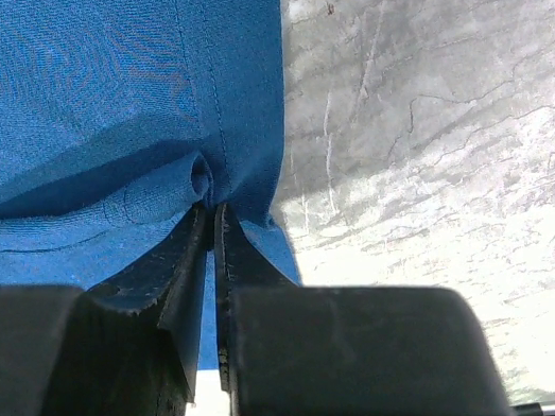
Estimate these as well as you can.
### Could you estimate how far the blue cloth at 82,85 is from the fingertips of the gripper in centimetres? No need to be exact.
6 cm

